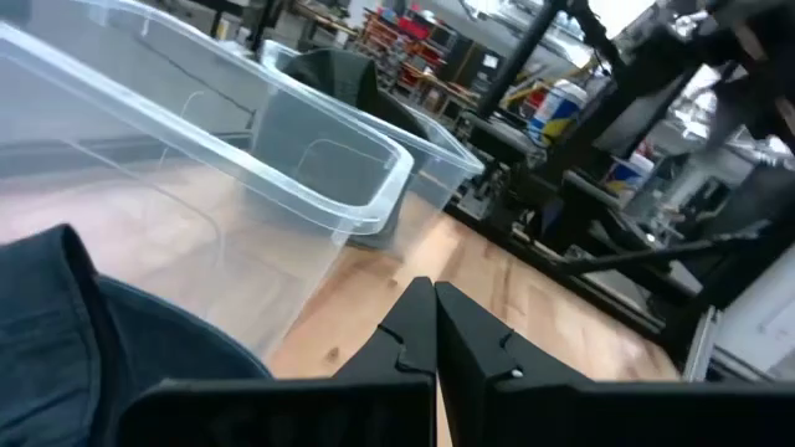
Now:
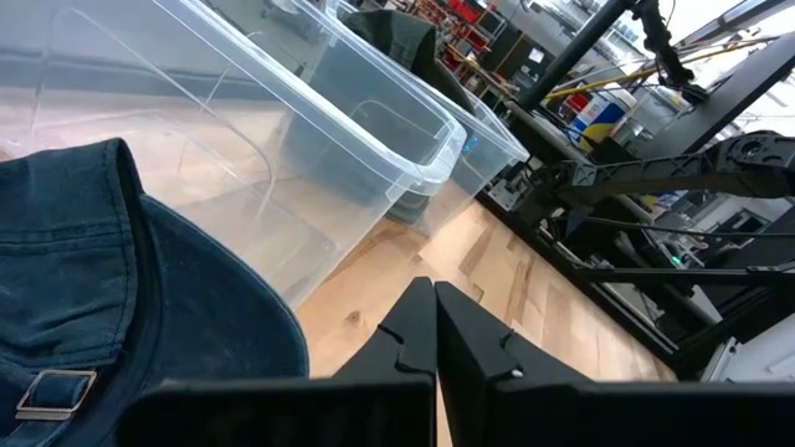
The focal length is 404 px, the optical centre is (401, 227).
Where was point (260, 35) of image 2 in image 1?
[201, 95]
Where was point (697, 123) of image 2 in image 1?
[642, 111]
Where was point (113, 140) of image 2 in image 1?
[58, 228]
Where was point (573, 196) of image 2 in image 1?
[541, 194]
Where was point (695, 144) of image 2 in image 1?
[646, 127]
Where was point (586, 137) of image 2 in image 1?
[546, 134]
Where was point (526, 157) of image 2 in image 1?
[481, 168]
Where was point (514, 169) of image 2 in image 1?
[480, 177]
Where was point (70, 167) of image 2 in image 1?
[17, 260]
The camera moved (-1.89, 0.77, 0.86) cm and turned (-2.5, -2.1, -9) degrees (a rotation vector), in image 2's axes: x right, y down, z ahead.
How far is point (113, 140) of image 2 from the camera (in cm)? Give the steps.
In image 1: (58, 228)
Lens distortion: small
With the camera's turn undone = (58, 228) rotated by (2.5, 2.1, 9) degrees = (87, 159)
Shift in x = 87 - 113 = -26 px
Pixels from centre = 87 - 401 = -314 px
Depth = (focal length · move right - pixels from centre · move ahead) / shift = (404 · (-1.89) - (-314) · 0.86) / (-26) = (-763.56 - (-270.04)) / (-26) = -493.52 / (-26) = 19.0 cm
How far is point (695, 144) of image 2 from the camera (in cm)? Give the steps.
In image 1: (646, 127)
Lens distortion: small
With the camera's turn undone = (646, 127) rotated by (2.5, 2.1, 9) degrees = (684, 148)
Shift in x = 684 - 695 = -11 px
Pixels from centre = 684 - 401 = 283 px
Depth = (focal length · move right - pixels from centre · move ahead) / shift = (404 · (-1.89) - 283 · 0.86) / (-11) = (-763.56 - 243.38) / (-11) = -1006.94 / (-11) = 91.5 cm
